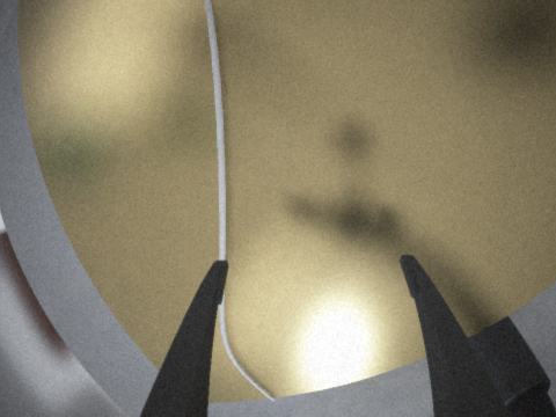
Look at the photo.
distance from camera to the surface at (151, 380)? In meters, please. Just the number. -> 1.987
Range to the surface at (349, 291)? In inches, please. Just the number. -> 8.1
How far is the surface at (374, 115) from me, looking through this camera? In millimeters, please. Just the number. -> 166
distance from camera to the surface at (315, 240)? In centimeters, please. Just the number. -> 20.2
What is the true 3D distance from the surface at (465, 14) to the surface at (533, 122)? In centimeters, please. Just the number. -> 10.2
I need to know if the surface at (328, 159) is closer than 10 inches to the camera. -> yes
